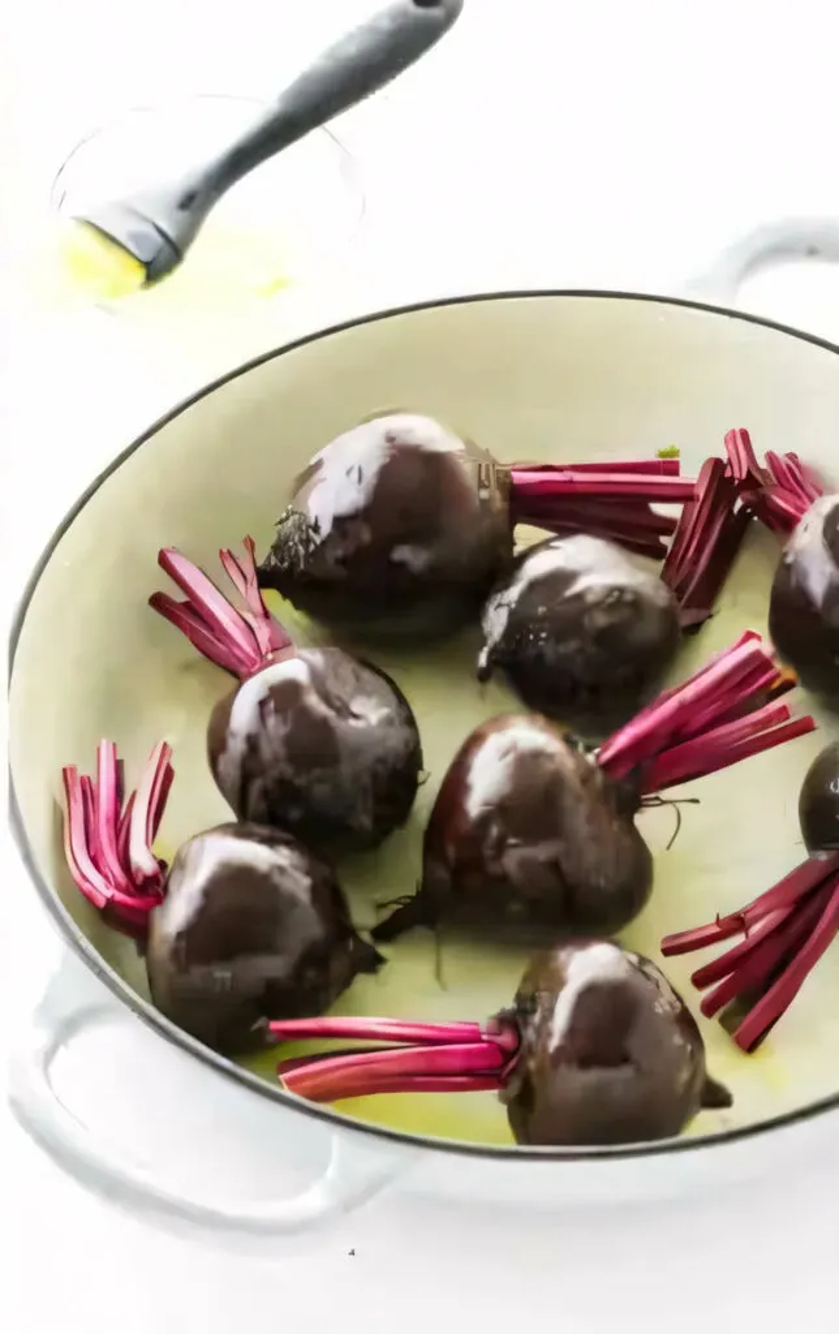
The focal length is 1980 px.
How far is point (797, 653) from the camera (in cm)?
70.4
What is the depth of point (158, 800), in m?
0.680
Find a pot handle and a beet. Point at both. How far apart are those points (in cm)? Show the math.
Pot handle: pixel (142, 1182), depth ≈ 59.9 cm
Beet: pixel (540, 1051), depth ≈ 60.2 cm
Gap across the image ≈ 12.7 cm
Depth gap = 60.2 - 59.9 = 0.3 cm
Distance = √(gap across the image² + depth gap²) = √(12.7² + 0.3²) = 12.7 cm
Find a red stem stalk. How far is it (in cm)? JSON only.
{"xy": [399, 1062], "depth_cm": 61.1}
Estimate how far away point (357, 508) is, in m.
0.695
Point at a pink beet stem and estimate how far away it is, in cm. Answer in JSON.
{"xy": [394, 1070], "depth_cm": 61.1}
